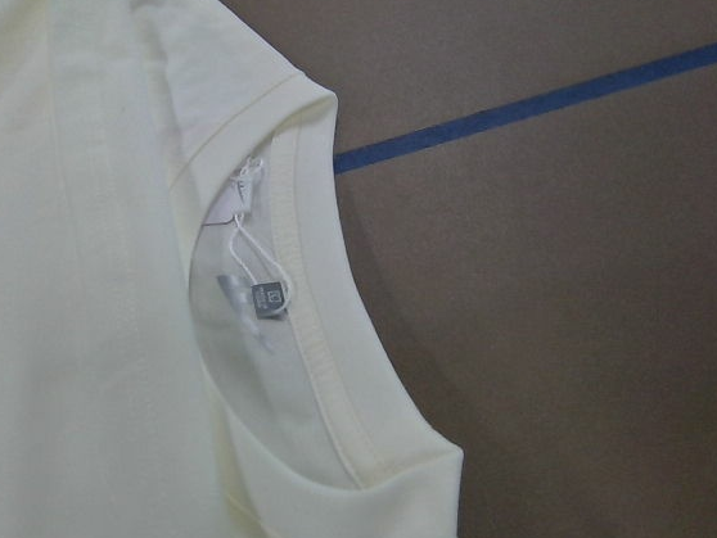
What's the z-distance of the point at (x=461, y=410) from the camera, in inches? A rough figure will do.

around 8 inches

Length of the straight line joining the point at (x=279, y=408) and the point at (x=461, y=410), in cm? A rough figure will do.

around 6 centimeters

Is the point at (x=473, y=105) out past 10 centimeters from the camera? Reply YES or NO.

YES

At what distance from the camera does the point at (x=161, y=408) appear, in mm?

around 209 millimeters

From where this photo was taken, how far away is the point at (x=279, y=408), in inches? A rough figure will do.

around 8 inches

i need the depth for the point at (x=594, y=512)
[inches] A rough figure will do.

around 7 inches

